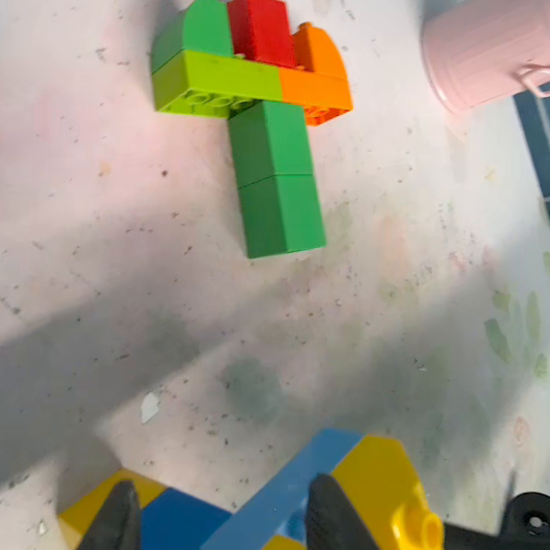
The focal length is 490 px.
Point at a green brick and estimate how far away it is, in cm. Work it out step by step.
Location: (267, 132)
Edge pixels: (231, 147), (307, 134)
Size in pixels = sqrt((307 - 231)^2 + (147 - 134)^2) = 77 px
Physical size: about 4.4 cm
Distance from the camera = focal length * physical size / size in pixels = 490 * 4.4 / 77 = 28.0 cm
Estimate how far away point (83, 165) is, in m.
0.233
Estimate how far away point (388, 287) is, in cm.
36.4
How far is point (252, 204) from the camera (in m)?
0.278
